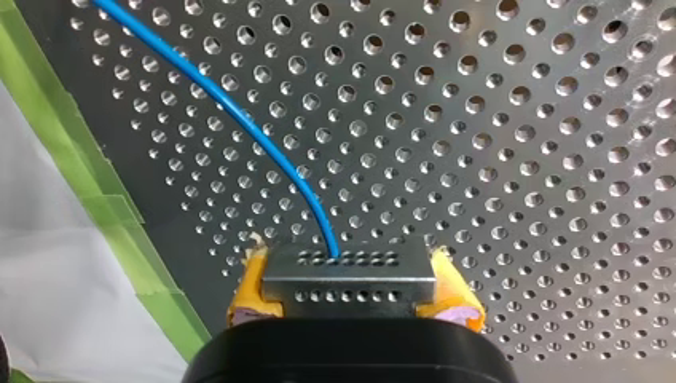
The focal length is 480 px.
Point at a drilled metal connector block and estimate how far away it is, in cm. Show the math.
Position in the image: (367, 283)
Edge pixels: (263, 279), (434, 279)
Size in pixels = 434 - 263 = 171 px
Actual size: about 4.0 cm
Depth = focal length * actual size / size in pixels = 480 * 4.0 / 171 = 11.2 cm
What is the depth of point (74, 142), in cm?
30.5
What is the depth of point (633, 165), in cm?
23.3
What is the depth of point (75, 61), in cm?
26.9
